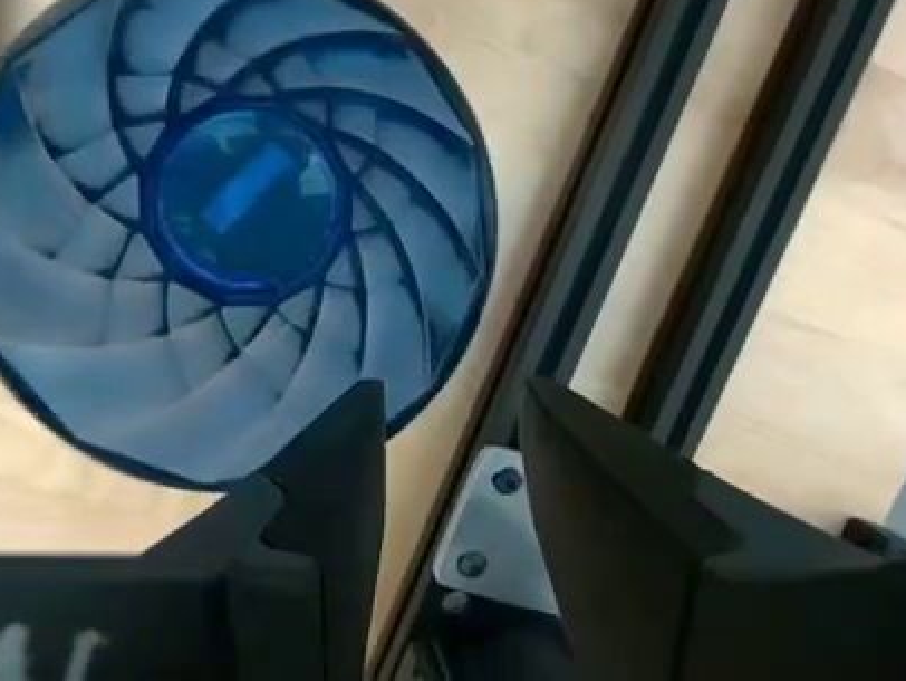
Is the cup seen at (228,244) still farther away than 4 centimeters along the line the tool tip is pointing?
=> no
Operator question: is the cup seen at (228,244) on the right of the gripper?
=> no
